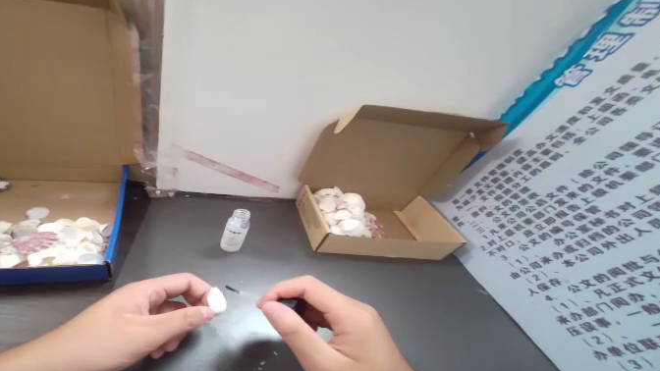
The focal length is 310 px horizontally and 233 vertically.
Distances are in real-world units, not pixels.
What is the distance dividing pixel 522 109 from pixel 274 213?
1.063 ft

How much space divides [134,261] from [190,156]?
17.8 cm

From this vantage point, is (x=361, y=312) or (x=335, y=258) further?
(x=335, y=258)

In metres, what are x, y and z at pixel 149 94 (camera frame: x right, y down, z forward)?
(-0.180, -0.127, 0.296)

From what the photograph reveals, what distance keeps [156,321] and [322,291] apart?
0.352 ft

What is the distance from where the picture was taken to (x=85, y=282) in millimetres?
216

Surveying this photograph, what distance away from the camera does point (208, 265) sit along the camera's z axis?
29.3 centimetres

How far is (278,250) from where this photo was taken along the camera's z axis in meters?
0.351

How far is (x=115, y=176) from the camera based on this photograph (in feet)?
1.139

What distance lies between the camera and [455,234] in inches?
17.32

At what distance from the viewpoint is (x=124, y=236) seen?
0.934 feet

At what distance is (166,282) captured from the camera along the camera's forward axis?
18.7 cm

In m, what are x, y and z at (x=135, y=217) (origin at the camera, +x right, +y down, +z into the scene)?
(-0.224, 0.046, 0.317)

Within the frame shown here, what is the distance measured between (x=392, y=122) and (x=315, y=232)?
176 mm

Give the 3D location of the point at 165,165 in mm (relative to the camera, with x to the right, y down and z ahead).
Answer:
(-194, -38, 346)

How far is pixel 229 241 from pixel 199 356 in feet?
0.474

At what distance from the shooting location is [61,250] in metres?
0.208

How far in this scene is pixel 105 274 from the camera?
8.67 inches

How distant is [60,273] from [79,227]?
7.6cm
